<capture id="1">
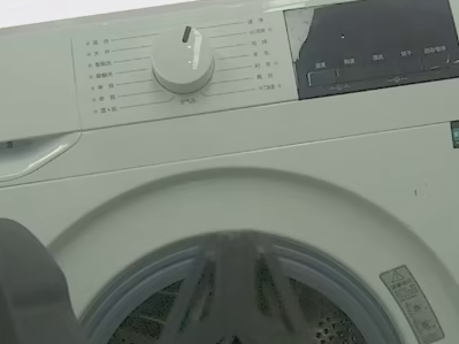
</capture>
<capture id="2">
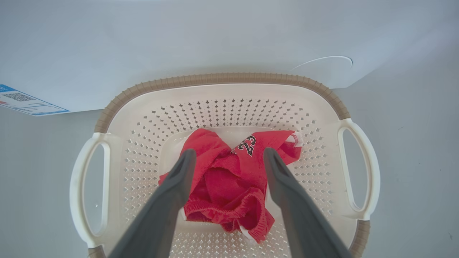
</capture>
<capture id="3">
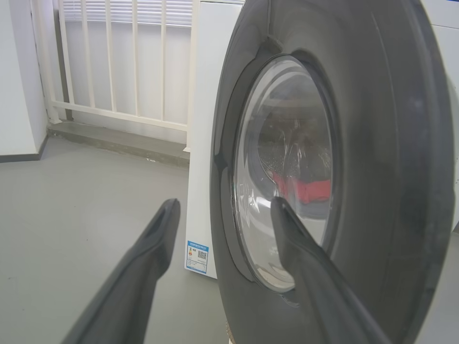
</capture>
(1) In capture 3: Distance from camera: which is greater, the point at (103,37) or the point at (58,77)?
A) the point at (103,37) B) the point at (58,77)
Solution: B
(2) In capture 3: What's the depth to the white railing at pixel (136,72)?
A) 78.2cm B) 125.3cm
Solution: B
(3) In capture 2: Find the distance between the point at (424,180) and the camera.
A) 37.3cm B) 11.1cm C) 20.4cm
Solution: A
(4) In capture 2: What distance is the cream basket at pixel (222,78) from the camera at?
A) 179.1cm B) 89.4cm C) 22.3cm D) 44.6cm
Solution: C
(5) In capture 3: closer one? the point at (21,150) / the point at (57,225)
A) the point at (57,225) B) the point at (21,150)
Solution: A
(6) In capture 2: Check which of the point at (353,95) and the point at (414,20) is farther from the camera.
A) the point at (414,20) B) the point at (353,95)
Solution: B
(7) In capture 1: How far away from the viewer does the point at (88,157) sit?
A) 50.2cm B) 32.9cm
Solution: A
